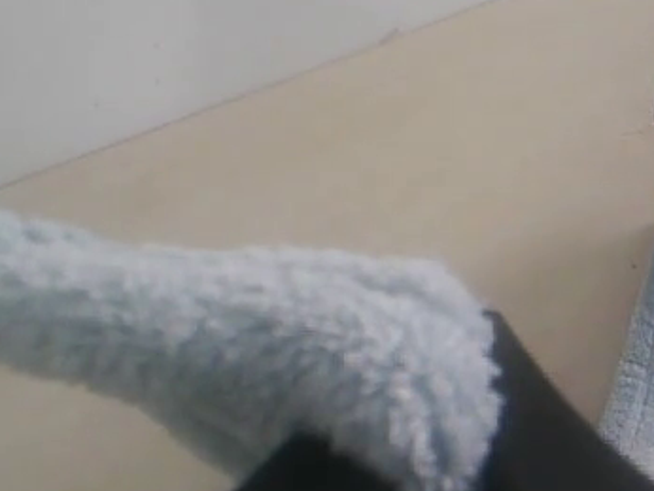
Which is the far one, the spot at (231, 201) or the spot at (82, 344)? Answer in a sentence.
Answer: The spot at (231, 201) is more distant.
What is the distance between the camera and the spot at (239, 312)? Tell me briefly.
Answer: Roughly 4.2 inches.
Would you say the spot at (352, 193) lies more than 70 inches from where the camera is? Yes or no?
Answer: No.
Which of these two is further from the camera: the spot at (184, 338), the spot at (72, 118)? Answer in a sentence.
Answer: The spot at (72, 118) is more distant.
Quick one: depth of the spot at (193, 27)? Tell me briefly.
Answer: Maybe 30.7 inches.
